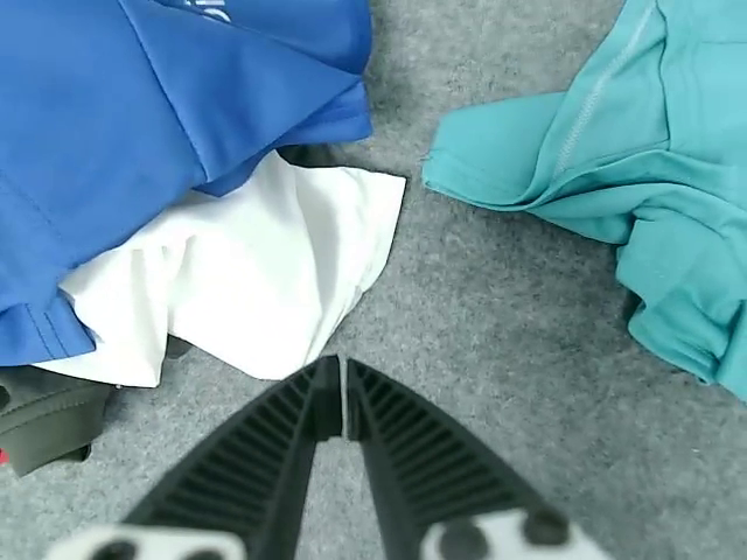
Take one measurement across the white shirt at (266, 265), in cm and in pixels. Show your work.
Actual span: about 17.5 cm
Opposite edges: (97, 379), (398, 178)
Span in pixels = sqrt((398 - 97)^2 + (379 - 178)^2) = 362 px
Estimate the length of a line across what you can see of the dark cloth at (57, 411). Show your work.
Actual span: about 3.6 cm
Opposite edges: (57, 375), (57, 460)
Span in pixels = 460 - 375 = 85 px
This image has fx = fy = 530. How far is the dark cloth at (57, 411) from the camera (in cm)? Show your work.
Distance from the camera = focal length * actual span / span in pixels = 530 * 3.6 / 85 = 22.4 cm
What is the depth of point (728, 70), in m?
0.292
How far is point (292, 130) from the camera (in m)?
0.219
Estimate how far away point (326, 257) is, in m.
0.253
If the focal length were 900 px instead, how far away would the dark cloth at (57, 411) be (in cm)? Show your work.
Distance from the camera = focal length * actual span / span in pixels = 900 * 3.6 / 85 = 38.1 cm
